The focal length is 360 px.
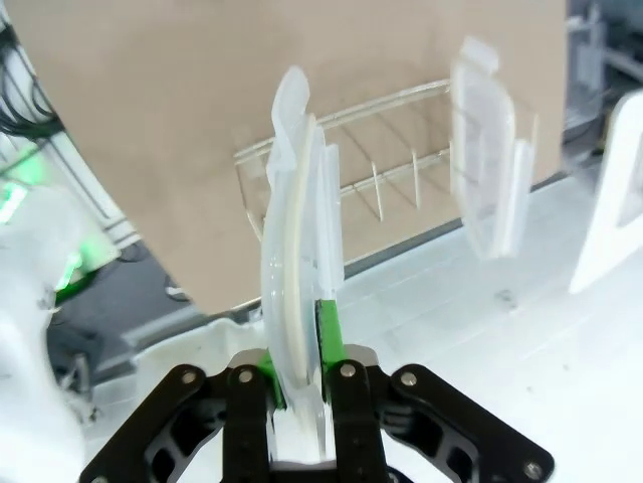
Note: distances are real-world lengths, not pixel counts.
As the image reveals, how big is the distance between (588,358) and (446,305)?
660mm

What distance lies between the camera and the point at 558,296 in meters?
1.334

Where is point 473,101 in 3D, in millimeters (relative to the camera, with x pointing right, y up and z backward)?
(142, 138, -304)

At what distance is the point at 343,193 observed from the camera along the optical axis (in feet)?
1.367

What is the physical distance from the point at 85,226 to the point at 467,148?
0.545 metres

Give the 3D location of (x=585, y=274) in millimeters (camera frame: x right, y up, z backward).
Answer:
(706, -69, -803)

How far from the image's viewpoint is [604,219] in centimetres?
66.6

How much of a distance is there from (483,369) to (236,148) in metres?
1.274

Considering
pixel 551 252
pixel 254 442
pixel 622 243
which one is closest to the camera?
pixel 254 442

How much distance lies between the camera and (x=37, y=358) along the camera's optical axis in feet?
0.997

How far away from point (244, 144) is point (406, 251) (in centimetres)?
149.8

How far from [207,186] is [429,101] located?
26.0 cm

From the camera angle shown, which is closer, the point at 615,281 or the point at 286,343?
the point at 286,343

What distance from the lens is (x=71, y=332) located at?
151.7 cm

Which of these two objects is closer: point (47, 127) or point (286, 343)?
point (286, 343)

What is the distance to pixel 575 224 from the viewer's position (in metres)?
1.545

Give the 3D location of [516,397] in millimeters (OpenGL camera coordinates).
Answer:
(715, -547, -1134)

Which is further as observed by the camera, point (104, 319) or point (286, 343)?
point (104, 319)

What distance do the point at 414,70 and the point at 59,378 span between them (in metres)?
1.843

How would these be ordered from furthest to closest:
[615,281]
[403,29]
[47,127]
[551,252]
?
1. [551,252]
2. [615,281]
3. [47,127]
4. [403,29]

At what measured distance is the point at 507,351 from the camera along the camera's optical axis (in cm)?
126.7

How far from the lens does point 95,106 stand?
0.278m

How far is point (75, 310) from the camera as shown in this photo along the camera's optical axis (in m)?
1.488
